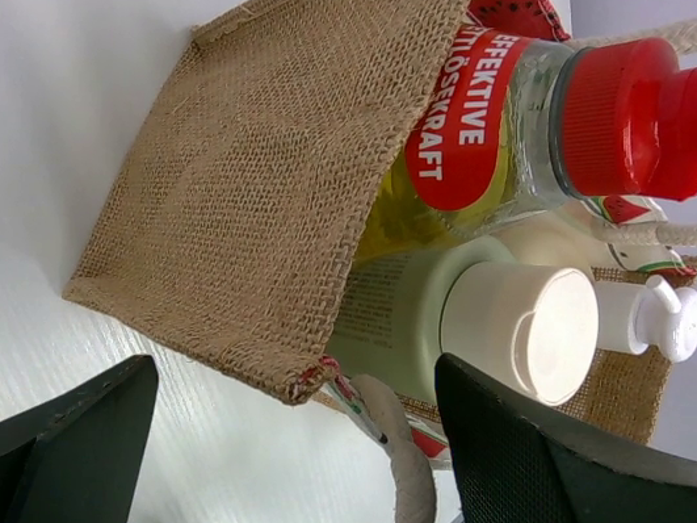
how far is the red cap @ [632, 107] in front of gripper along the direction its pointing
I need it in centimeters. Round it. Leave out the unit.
1
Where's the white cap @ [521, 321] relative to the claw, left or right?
right
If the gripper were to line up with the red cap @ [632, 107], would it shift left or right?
right
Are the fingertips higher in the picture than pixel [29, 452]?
yes
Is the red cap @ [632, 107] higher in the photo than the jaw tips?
yes
